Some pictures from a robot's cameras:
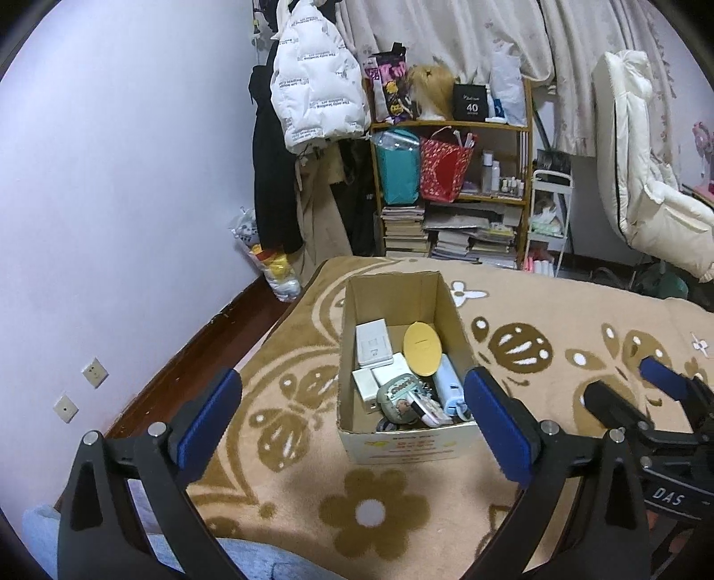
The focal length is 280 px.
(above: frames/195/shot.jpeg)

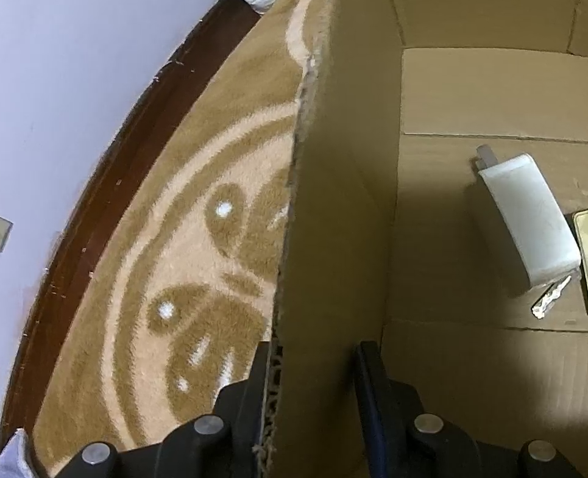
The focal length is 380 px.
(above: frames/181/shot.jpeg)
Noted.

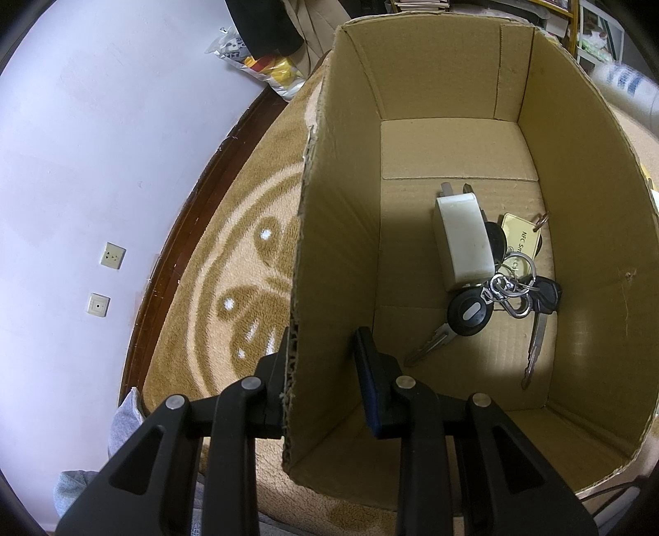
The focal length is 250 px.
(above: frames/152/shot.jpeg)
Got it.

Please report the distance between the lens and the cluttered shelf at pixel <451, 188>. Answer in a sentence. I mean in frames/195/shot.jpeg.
The cluttered shelf at pixel <451, 188> has a depth from the camera of 990 mm.

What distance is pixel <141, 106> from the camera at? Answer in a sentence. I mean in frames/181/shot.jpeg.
The depth of pixel <141, 106> is 943 mm.

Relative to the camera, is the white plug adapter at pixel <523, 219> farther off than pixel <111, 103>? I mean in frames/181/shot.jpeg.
no

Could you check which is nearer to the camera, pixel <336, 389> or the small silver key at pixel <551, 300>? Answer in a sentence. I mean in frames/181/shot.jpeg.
Checking pixel <336, 389> against the small silver key at pixel <551, 300>, the one with less depth is pixel <336, 389>.

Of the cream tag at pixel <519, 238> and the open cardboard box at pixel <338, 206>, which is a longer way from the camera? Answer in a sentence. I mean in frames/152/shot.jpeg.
Of the pair the cream tag at pixel <519, 238> and the open cardboard box at pixel <338, 206>, the one farther out is the cream tag.

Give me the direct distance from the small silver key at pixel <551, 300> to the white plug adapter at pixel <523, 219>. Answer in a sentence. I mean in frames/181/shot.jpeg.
Measured point to point, the small silver key at pixel <551, 300> and the white plug adapter at pixel <523, 219> are 50 mm apart.

